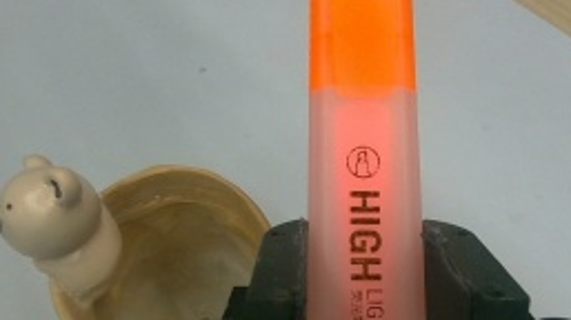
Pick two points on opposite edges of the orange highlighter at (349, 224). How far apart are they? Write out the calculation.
True span ≈ 1.9 cm
Endpoints: (309, 224), (421, 224)
Apparent span = 421 − 309 = 112 px
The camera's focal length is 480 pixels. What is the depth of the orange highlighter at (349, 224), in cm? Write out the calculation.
Depth = focal length × true span / apparent span = 480 × 1.9 / 112 = 8.1 cm
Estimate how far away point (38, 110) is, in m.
0.29
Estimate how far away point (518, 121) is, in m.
0.28
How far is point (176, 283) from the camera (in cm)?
21.4
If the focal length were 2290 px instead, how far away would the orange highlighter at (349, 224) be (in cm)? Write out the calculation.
Depth = focal length × true span / apparent span = 2290 × 1.9 / 112 = 38.8 cm
